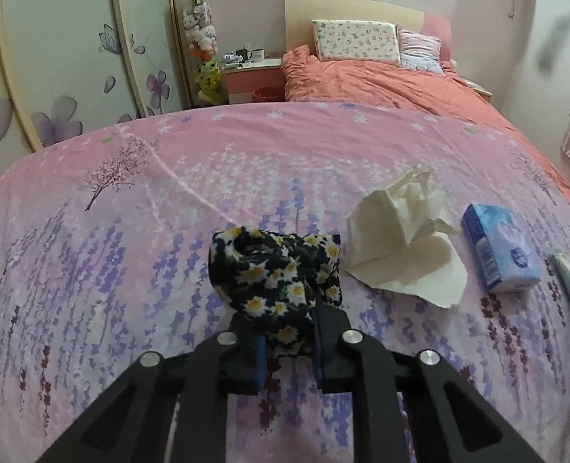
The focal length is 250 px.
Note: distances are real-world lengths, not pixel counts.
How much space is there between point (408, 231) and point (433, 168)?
0.463ft

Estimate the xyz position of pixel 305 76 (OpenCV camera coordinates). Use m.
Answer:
(0.108, -0.845, 1.192)

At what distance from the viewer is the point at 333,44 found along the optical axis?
1.425m

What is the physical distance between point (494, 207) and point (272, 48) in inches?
83.33

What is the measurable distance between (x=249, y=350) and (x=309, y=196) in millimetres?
140

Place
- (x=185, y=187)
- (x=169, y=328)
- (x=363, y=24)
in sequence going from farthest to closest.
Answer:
1. (x=363, y=24)
2. (x=185, y=187)
3. (x=169, y=328)

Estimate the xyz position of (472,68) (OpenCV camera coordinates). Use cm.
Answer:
(190.2, -166.8, 162.7)

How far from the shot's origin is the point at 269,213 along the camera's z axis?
0.612ft

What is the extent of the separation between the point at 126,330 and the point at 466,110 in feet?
5.296

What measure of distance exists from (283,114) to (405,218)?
232 mm

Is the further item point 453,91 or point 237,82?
point 237,82

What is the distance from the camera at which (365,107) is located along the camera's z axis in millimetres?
316

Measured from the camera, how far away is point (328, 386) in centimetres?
6.7

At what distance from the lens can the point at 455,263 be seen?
13.2 cm

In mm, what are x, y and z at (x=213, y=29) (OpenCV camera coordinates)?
(-557, -1556, 1435)

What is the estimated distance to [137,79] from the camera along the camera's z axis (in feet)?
3.587

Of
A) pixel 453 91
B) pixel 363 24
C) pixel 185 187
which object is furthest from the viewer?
pixel 363 24

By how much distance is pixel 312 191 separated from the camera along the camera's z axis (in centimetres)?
20.1

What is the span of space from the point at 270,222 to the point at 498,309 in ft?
0.587

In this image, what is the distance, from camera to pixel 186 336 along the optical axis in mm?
128

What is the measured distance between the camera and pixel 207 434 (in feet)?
0.135

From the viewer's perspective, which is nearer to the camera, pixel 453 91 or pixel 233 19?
pixel 453 91

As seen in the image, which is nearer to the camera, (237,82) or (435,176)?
(435,176)
